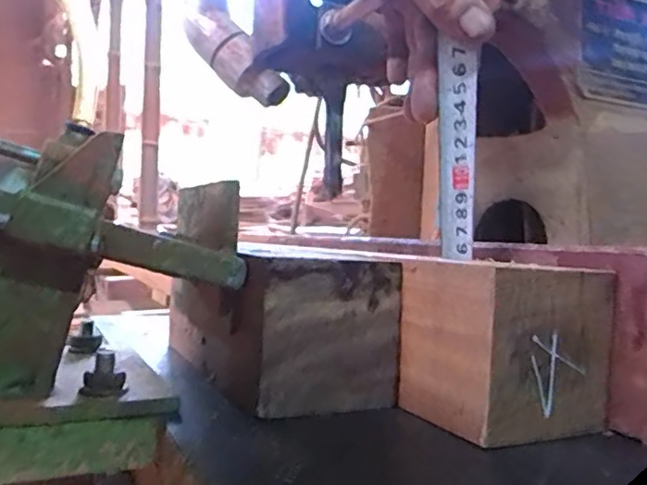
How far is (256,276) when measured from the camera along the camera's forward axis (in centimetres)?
27.4

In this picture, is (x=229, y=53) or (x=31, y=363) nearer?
(x=31, y=363)

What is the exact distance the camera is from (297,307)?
278 millimetres

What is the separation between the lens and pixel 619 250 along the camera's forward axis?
0.914ft

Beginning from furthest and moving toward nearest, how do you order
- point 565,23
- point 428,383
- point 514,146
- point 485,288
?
1. point 514,146
2. point 565,23
3. point 428,383
4. point 485,288

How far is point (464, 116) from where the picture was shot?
0.327 metres

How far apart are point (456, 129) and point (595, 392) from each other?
0.154 m

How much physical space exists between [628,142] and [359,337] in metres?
0.373

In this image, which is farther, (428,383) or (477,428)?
(428,383)

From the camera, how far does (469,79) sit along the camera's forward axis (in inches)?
12.73

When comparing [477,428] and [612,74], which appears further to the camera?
[612,74]

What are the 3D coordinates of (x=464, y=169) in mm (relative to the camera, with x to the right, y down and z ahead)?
(79, -41, 331)

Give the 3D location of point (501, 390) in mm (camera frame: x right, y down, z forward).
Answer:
(74, 62, 247)

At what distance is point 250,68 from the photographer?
484 millimetres

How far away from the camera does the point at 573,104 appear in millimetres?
495

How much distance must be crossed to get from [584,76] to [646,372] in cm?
30.8

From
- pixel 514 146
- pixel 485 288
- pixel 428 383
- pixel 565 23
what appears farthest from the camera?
pixel 514 146

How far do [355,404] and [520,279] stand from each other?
10.2 cm

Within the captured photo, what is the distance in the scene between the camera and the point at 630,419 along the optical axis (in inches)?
10.49

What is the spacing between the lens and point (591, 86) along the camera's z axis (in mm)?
496

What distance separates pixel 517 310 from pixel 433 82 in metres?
0.145

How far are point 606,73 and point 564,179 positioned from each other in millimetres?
96

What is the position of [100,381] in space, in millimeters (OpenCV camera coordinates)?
(-103, 65, 273)
